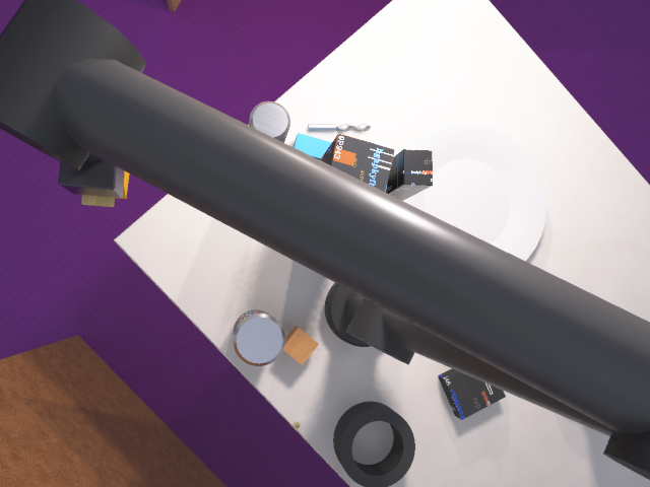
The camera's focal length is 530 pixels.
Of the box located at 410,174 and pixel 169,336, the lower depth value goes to the box located at 410,174.
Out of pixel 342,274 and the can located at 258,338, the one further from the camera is the can located at 258,338.
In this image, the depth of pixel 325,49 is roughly 1515 millimeters.
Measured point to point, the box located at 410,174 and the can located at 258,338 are 278 millimeters apart.
